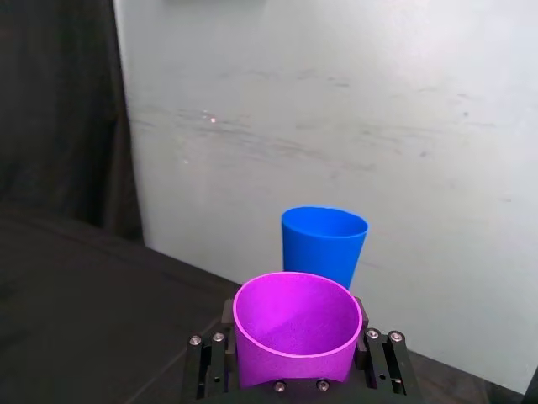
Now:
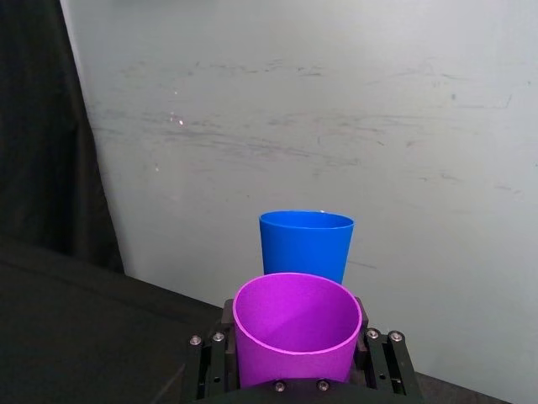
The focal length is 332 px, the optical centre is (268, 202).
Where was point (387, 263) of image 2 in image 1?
[395, 264]
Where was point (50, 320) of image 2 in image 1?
[95, 280]
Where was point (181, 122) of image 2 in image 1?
[213, 120]
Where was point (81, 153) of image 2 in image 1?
[118, 142]
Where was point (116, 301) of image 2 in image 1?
[151, 271]
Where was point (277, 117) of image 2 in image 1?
[304, 121]
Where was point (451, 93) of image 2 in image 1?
[465, 110]
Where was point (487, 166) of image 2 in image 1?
[494, 179]
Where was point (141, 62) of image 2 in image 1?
[182, 63]
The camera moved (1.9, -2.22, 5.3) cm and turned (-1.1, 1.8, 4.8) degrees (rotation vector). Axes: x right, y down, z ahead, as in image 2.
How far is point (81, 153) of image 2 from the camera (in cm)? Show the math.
Match in image 1: (118, 142)
Lens distortion: small
With the camera's turn undone = (118, 142) rotated by (1.1, -1.8, -4.8) degrees = (100, 148)
Shift in x = 100 - 81 = 19 px
Pixels from centre = 100 - 268 = -168 px
Depth = (focal length · move right - pixels from centre · move ahead) / shift = (332 · 1.9 - (-168) · 5.3) / 19 = (630.8 - (-890.4)) / 19 = 1521.2 / 19 = 80.1 cm
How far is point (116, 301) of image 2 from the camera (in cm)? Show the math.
Match in image 1: (151, 271)
Lens distortion: small
With the camera's turn undone = (151, 271) rotated by (1.1, -1.8, -4.8) degrees = (146, 275)
Shift in x = 146 - 116 = 30 px
Pixels from centre = 146 - 268 = -122 px
Depth = (focal length · move right - pixels from centre · move ahead) / shift = (332 · 1.9 - (-122) · 5.3) / 30 = (630.8 - (-646.6)) / 30 = 1277.4 / 30 = 42.6 cm
